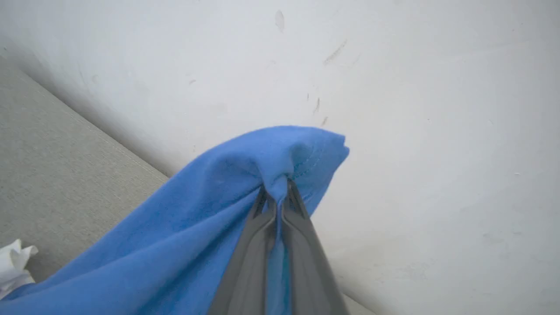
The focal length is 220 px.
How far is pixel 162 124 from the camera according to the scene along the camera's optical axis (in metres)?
0.374

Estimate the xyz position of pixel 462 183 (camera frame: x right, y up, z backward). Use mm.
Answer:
(191, -28, -217)

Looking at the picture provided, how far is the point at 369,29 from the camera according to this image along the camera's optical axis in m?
0.175

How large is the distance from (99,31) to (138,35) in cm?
8.3

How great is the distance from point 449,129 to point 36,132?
1.658ft

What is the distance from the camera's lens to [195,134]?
0.355 metres

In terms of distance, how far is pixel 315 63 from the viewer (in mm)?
209

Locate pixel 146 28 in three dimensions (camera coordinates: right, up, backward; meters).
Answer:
(-0.166, 0.161, -0.266)

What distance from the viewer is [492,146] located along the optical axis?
0.185m

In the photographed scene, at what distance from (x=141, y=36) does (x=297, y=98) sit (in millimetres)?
223

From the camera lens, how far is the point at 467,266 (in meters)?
0.280

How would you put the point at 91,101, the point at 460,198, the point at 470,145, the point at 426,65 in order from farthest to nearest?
the point at 91,101 > the point at 460,198 > the point at 470,145 > the point at 426,65

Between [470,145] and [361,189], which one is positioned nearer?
[470,145]

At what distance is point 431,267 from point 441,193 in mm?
154

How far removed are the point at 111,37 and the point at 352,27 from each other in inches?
12.99

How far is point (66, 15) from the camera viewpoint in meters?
0.308

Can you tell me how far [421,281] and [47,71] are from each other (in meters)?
0.808

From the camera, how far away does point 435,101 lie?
0.185 meters

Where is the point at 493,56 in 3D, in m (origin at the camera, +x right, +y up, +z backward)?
(0.160, 0.074, -0.151)

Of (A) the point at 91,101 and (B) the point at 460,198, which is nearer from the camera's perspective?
(B) the point at 460,198

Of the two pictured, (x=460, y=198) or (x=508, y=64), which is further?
(x=460, y=198)

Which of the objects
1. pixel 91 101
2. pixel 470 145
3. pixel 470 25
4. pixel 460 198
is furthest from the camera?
pixel 91 101

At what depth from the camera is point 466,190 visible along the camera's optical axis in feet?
0.718
